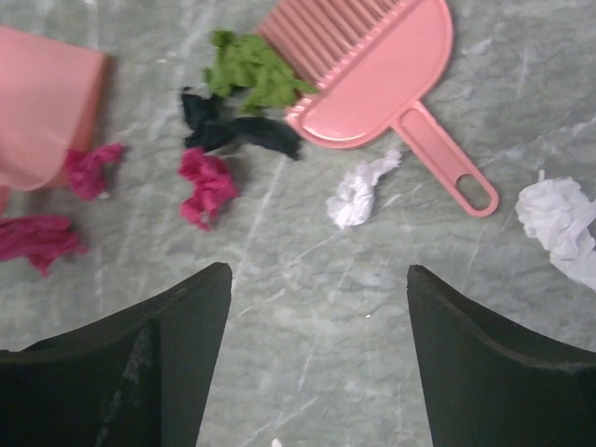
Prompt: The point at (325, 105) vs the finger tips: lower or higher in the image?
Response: higher

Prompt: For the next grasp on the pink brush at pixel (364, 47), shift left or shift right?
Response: right

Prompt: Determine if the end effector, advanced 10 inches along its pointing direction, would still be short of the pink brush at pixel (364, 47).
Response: no

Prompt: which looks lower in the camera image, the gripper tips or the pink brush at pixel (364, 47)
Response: the gripper tips

